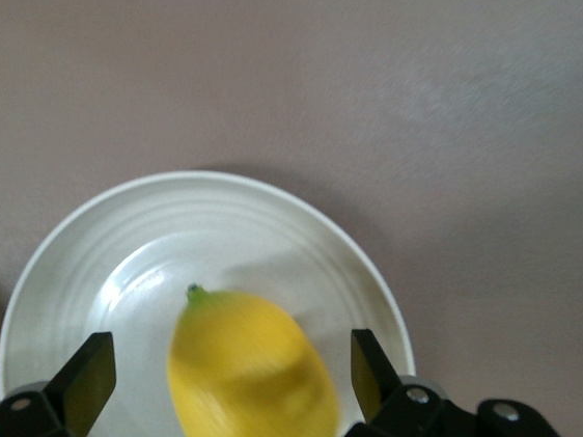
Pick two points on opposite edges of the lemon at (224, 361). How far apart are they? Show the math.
Physical span: about 6.8 cm
Endpoints: (167, 361), (323, 361)
Span in the image = 323 - 167 = 156 px
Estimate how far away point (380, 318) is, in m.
0.181
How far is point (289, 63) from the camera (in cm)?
19.9
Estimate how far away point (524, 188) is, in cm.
18.7
